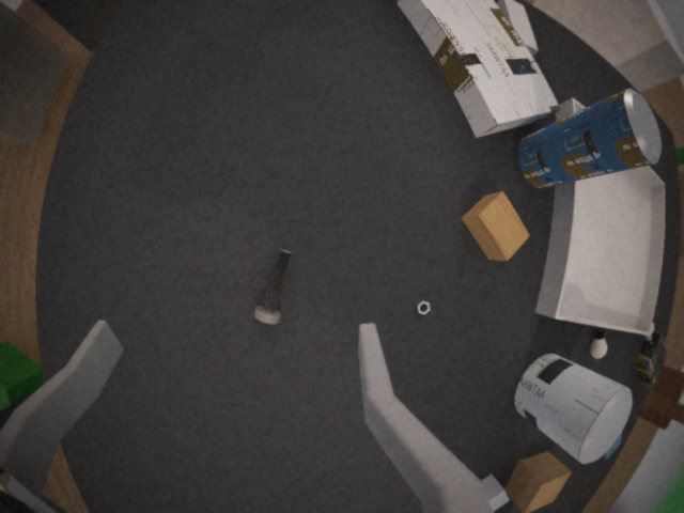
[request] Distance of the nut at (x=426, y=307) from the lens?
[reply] 8.6 in
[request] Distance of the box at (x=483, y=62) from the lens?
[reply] 7.2 in
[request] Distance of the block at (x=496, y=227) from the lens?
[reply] 7.6 in
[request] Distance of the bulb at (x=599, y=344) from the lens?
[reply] 9.0 in
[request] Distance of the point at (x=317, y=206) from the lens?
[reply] 8.3 in
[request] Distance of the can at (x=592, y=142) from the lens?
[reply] 5.2 in
